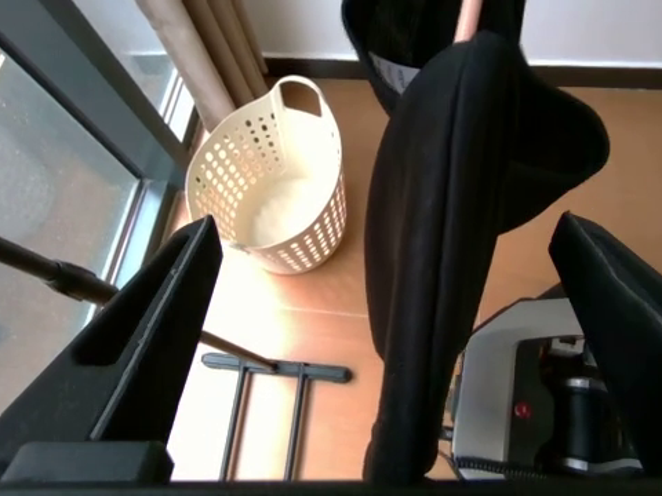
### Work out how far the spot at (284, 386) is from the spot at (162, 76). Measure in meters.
About 1.11 meters, straight-line.

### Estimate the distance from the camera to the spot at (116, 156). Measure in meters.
1.37 meters from the camera.

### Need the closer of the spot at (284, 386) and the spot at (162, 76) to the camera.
Closer: the spot at (284, 386)

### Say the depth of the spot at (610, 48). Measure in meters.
Approximately 1.35 meters.

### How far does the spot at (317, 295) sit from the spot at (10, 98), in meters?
Approximately 0.88 meters.

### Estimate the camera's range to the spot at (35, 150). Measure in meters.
The depth is 1.10 meters.

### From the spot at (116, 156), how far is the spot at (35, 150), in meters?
That's roughly 0.28 meters.

